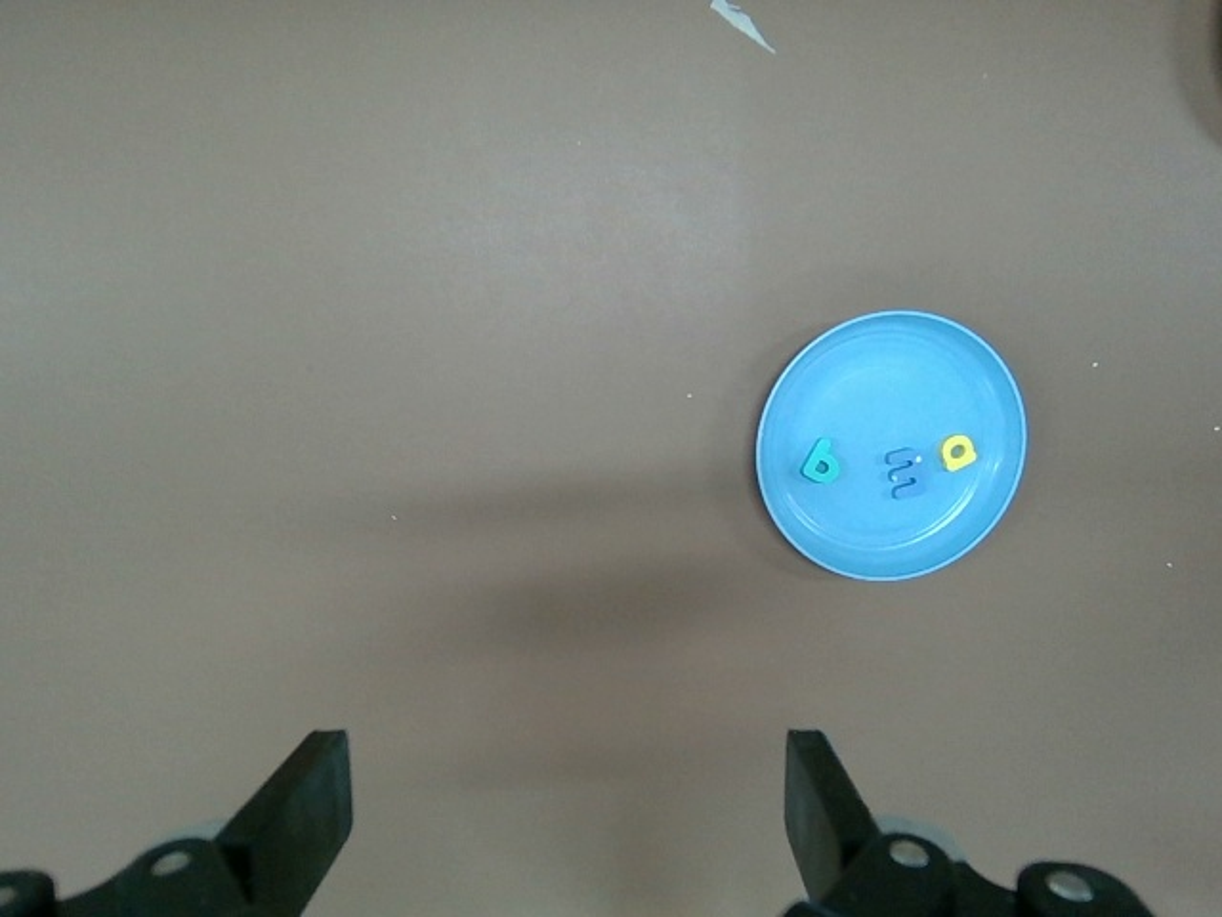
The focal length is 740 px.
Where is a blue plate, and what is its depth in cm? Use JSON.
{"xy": [892, 425], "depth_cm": 54.8}
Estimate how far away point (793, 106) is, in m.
0.511
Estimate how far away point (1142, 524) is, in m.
0.571
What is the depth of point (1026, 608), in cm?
58.0
